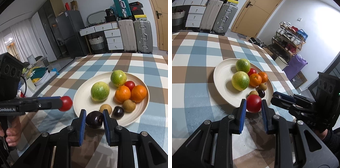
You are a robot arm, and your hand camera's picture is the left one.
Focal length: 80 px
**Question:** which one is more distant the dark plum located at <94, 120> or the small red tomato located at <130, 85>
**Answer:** the small red tomato

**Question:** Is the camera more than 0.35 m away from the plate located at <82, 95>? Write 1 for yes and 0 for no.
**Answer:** 0

